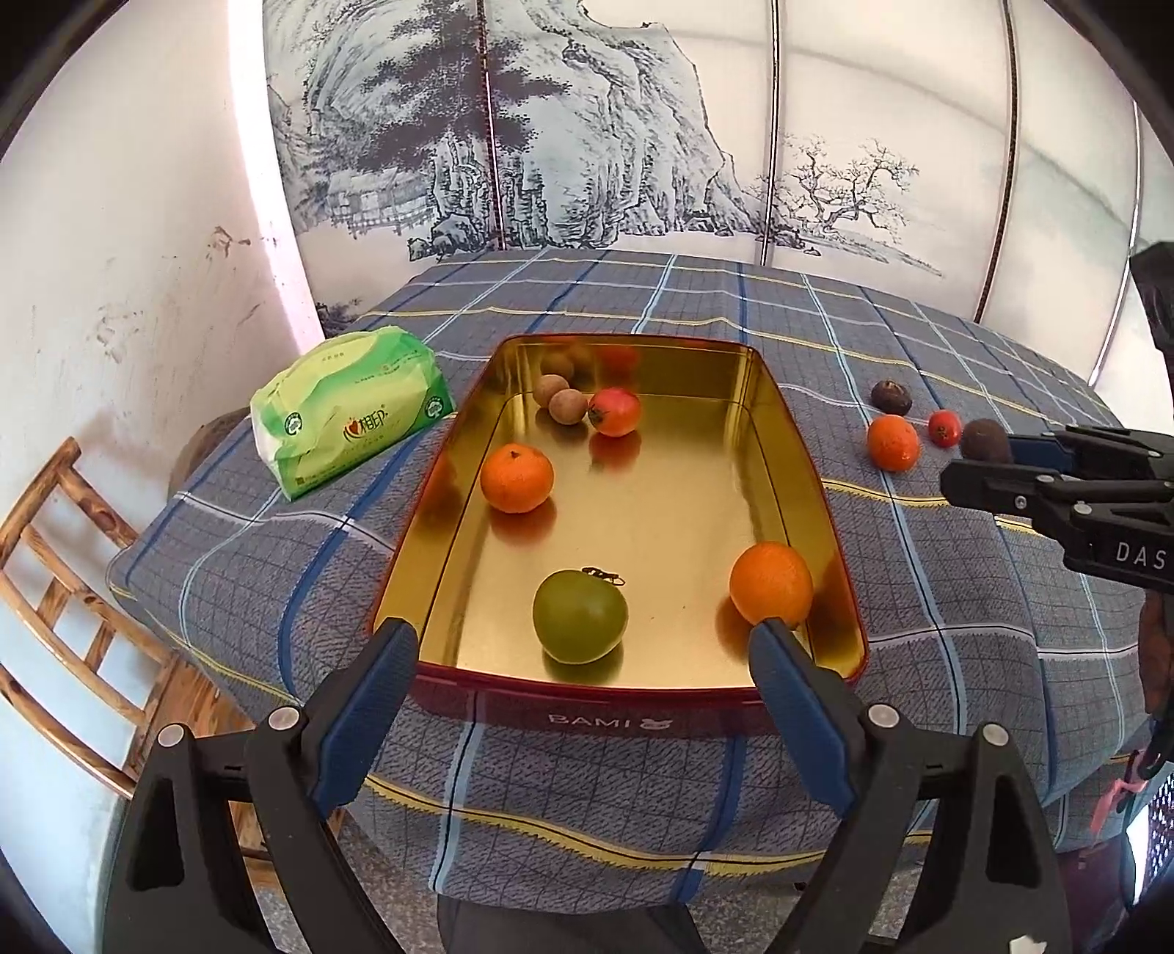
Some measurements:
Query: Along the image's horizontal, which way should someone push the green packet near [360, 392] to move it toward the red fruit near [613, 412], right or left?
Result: Right
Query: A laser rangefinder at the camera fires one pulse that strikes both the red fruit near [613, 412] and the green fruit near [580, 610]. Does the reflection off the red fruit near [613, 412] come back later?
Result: Yes
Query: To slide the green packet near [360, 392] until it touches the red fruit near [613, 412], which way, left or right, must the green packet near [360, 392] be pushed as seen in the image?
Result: Right
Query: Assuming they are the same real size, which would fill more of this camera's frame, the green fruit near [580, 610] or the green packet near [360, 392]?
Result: The green fruit
